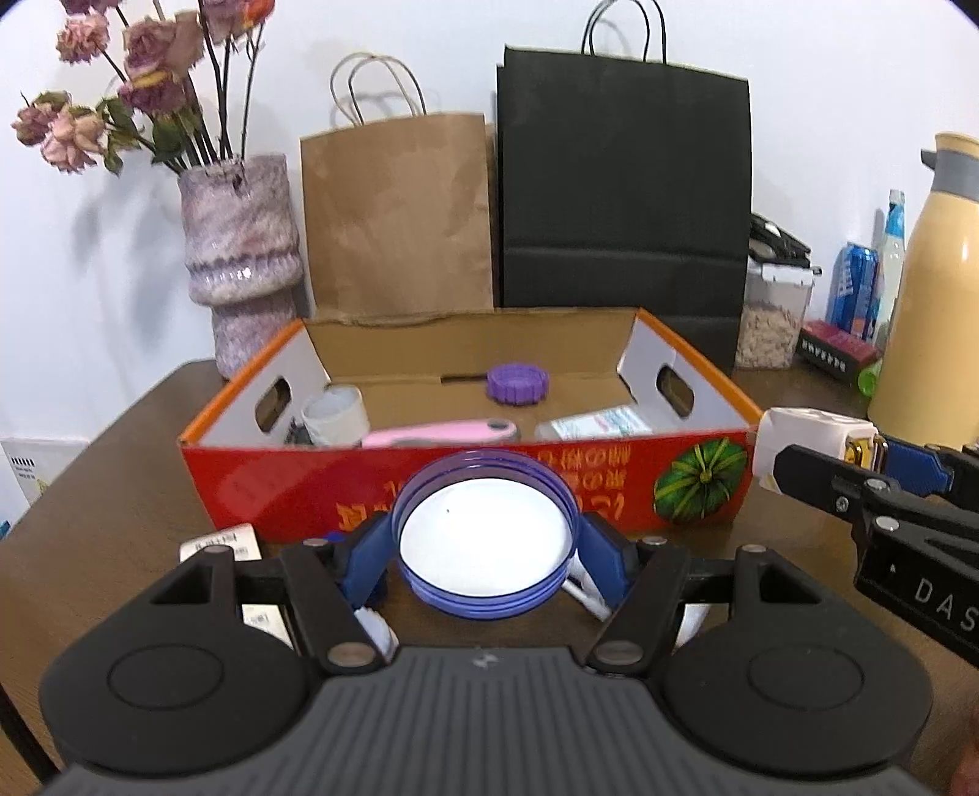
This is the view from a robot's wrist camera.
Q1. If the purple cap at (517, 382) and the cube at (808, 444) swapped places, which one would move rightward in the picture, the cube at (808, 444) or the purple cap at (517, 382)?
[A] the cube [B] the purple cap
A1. B

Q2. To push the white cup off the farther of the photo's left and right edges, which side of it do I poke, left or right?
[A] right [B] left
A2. B

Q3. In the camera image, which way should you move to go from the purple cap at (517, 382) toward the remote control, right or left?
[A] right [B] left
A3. B

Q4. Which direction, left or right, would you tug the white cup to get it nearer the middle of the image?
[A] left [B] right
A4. B

